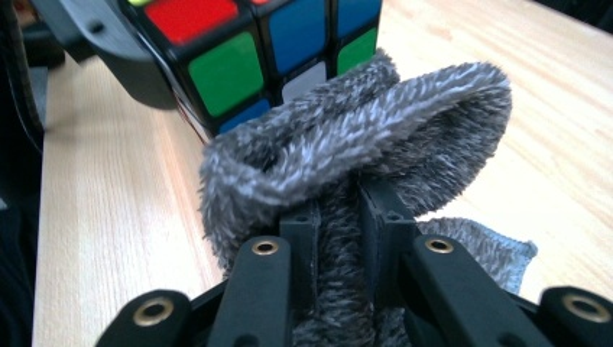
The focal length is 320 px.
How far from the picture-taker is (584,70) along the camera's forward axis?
0.326 m

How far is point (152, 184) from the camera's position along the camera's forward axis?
221 mm

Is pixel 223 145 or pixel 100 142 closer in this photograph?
pixel 223 145

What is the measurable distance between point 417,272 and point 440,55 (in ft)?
1.104

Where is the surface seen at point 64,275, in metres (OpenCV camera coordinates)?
(-0.138, 0.059, 0.178)

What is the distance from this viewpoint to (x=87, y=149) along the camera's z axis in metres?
0.243

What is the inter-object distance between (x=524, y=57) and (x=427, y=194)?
325 mm

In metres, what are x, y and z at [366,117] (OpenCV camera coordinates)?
(0.017, -0.016, 0.089)

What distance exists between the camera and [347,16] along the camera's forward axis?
0.394 ft

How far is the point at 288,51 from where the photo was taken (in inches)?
4.48

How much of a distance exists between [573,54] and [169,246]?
44.6 cm

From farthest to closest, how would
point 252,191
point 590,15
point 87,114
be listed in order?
point 590,15 → point 87,114 → point 252,191

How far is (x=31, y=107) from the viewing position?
0.224 metres

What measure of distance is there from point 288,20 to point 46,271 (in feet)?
0.636

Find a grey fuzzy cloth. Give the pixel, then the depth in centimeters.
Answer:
(362,123), 8.9 centimeters

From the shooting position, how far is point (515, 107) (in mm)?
285

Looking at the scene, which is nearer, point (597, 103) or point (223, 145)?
point (223, 145)

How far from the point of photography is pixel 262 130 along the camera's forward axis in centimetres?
8.9
